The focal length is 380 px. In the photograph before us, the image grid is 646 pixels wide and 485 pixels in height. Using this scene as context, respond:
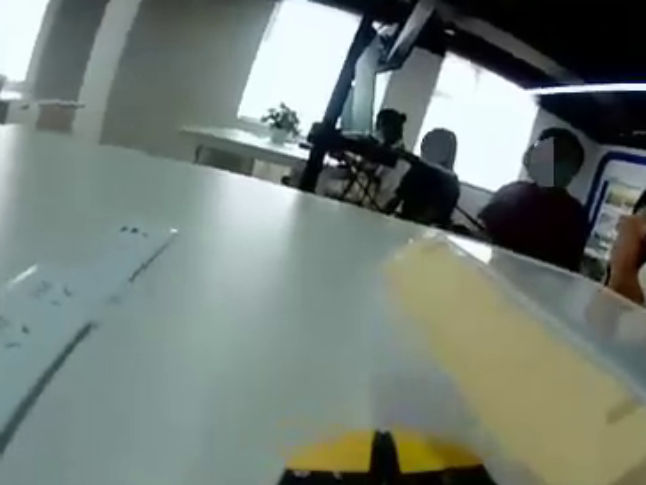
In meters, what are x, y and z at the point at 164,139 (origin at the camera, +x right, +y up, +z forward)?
(-2.170, 1.375, 4.594)

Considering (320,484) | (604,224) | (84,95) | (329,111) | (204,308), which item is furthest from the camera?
(604,224)

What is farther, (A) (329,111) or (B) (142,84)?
(B) (142,84)

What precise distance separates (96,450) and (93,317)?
0.086 m

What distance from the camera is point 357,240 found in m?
0.491

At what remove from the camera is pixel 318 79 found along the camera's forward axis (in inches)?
182.66

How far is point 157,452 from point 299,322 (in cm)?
13.6

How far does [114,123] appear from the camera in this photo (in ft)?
14.526

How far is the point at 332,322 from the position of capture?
9.59 inches

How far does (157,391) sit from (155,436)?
0.082ft

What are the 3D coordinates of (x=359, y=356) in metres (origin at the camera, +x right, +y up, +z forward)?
(0.020, -0.066, 0.210)

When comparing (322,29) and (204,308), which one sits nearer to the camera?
(204,308)

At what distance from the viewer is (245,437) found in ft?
0.415

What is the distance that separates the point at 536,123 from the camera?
5064 millimetres

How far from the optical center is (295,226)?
1.533 feet

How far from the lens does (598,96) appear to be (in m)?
3.824
